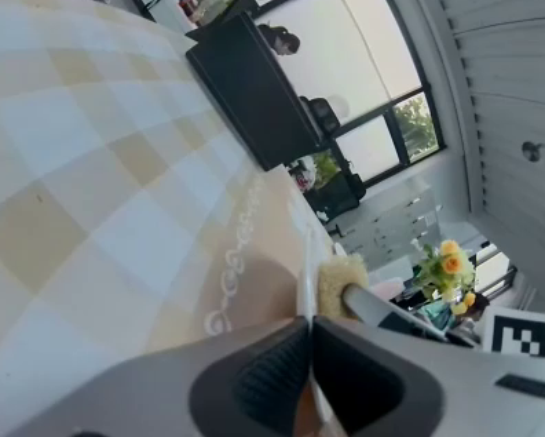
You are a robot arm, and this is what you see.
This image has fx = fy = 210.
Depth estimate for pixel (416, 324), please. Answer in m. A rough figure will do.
about 0.13 m
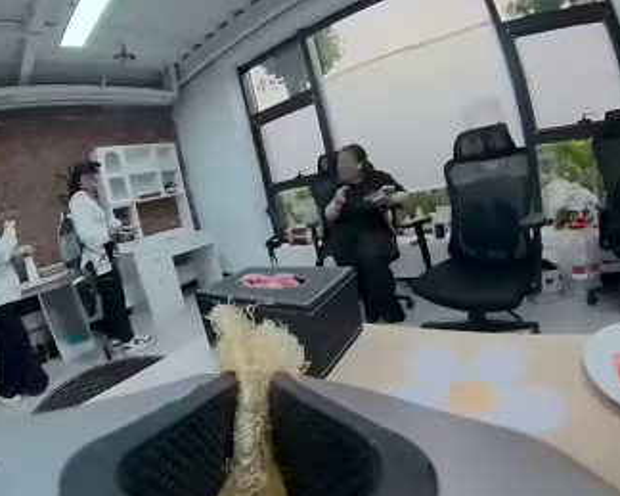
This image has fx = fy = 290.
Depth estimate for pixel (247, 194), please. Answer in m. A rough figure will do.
about 3.25 m
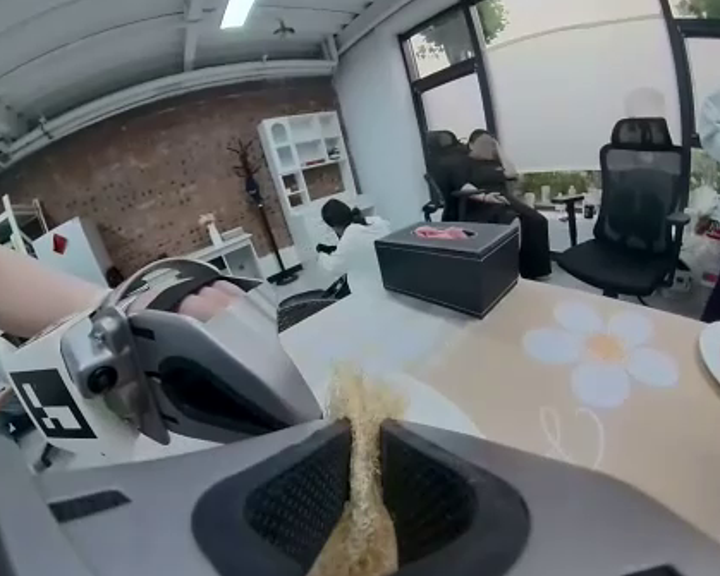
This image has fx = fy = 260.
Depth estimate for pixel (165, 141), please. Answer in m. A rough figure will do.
about 2.29 m
